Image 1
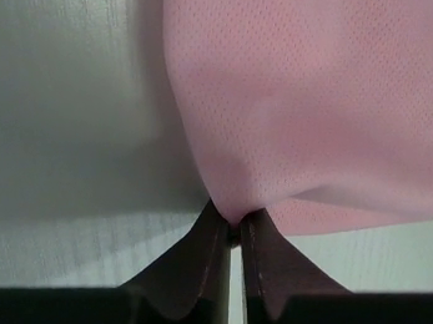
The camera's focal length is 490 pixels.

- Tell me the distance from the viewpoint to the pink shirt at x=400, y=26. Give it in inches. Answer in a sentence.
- The range from the camera to the pink shirt at x=400, y=26 is 5.3 inches.
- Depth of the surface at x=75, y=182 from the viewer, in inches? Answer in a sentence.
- The estimated depth of the surface at x=75, y=182 from the camera is 5.0 inches.
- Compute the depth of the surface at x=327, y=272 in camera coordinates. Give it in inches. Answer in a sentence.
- The distance between the lens and the surface at x=327, y=272 is 7.4 inches.
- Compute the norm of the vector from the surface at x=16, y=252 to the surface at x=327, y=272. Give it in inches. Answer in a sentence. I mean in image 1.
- distance from the surface at x=16, y=252 to the surface at x=327, y=272 is roughly 4.5 inches
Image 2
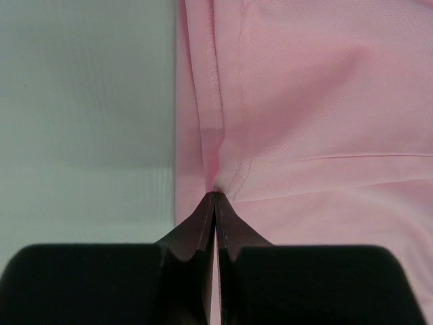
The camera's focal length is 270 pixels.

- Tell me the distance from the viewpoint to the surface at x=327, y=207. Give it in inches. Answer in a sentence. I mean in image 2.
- The surface at x=327, y=207 has a depth from the camera of 7.5 inches.
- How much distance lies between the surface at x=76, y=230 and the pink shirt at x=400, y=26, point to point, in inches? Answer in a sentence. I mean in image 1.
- Measured in 3D, the distance from the surface at x=76, y=230 to the pink shirt at x=400, y=26 is 4.2 inches.
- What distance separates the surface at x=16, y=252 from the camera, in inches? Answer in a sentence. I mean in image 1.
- Looking through the camera, the surface at x=16, y=252 is about 5.0 inches away.
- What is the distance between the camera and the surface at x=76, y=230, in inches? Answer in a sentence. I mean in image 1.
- Measured from the camera, the surface at x=76, y=230 is 5.2 inches away.
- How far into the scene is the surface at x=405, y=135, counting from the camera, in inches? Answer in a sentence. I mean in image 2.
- Looking through the camera, the surface at x=405, y=135 is about 6.6 inches away.
